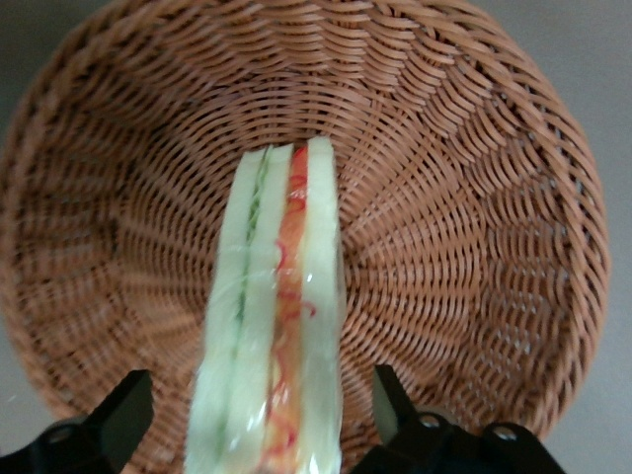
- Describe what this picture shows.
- A clear-wrapped sandwich with white bread and red and green filling lies in a round brown wicker basket, with two black gripper fingers at the bottom edge.
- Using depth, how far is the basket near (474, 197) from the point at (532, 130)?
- about 0.05 m
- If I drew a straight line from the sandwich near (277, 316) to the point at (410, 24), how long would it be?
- about 0.13 m
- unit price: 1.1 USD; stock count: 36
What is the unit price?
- The unit price is 1.1 USD.
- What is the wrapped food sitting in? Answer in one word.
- Basket
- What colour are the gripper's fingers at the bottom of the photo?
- Black
